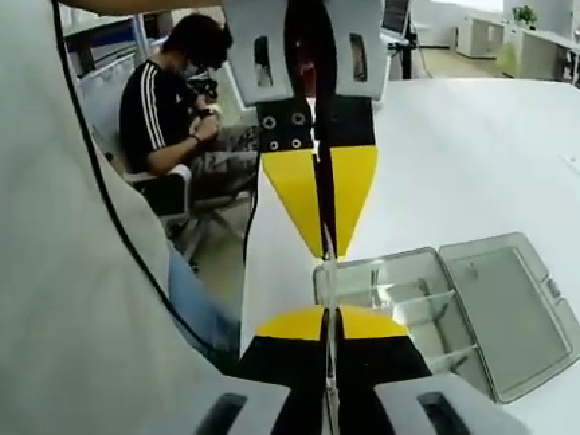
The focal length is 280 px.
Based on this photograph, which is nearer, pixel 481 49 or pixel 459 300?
pixel 459 300

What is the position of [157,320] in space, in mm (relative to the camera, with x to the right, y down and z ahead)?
(-101, 80, 189)

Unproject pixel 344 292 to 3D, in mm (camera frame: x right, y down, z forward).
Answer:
(53, 76, 275)

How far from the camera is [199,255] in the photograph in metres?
1.394

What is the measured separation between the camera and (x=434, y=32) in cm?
338.3

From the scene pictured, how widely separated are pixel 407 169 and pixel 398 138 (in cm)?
10.1

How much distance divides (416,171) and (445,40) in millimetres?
4693

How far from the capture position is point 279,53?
11.1 centimetres

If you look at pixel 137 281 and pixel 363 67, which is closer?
pixel 363 67

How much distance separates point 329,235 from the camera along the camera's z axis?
12.0 cm

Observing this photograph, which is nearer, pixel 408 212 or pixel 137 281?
pixel 137 281

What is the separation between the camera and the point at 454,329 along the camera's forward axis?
20.3cm

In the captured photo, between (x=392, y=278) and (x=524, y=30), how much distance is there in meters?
4.032

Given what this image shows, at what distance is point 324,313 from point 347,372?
0.118ft

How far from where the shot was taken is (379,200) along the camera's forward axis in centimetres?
36.8

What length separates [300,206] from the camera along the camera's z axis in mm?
116

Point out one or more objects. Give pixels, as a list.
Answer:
- divider (330,283)
- clear guide fixture (461,304)

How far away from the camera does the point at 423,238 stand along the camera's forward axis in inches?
12.07
